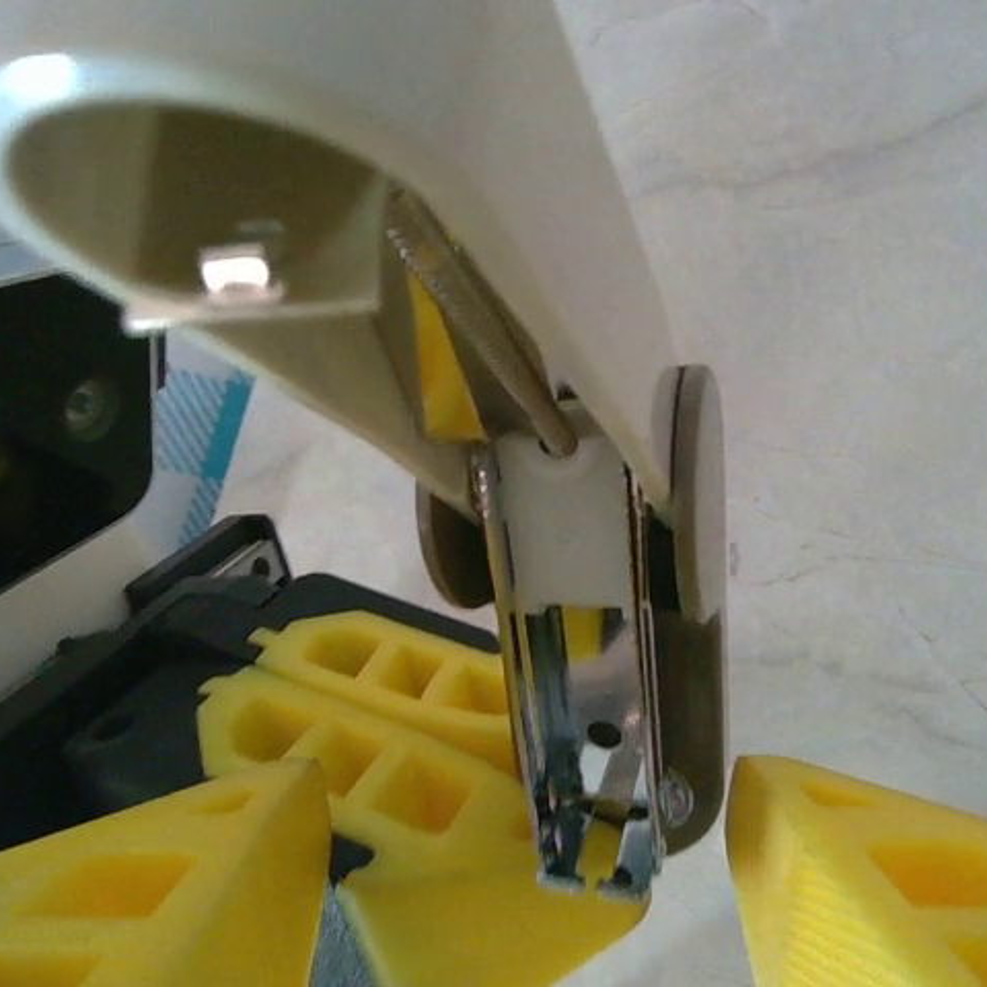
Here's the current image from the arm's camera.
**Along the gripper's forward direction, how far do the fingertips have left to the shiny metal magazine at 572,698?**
0.5 cm

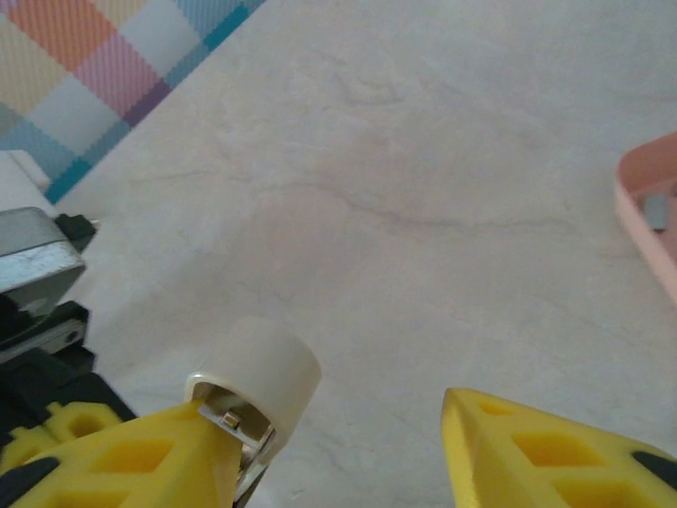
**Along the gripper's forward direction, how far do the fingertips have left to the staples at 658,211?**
19.4 cm

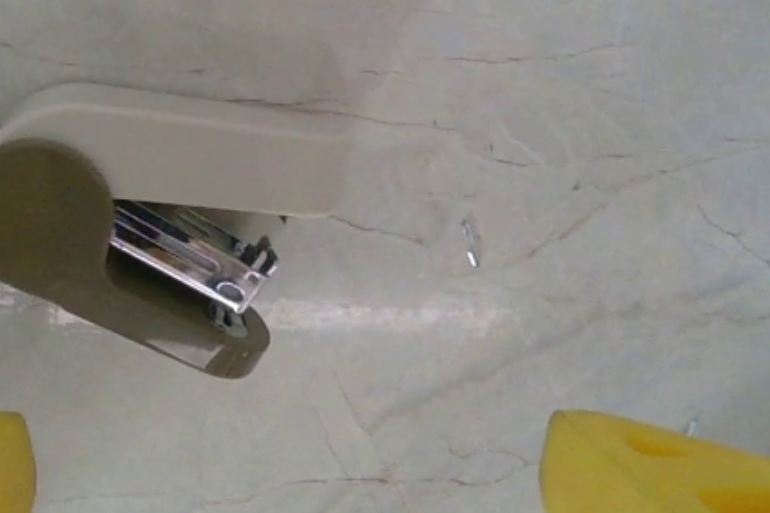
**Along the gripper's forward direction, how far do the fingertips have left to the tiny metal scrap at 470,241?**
7.3 cm

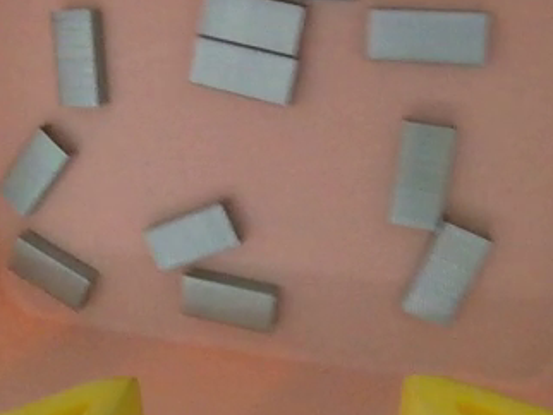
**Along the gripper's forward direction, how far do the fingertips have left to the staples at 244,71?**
9.2 cm

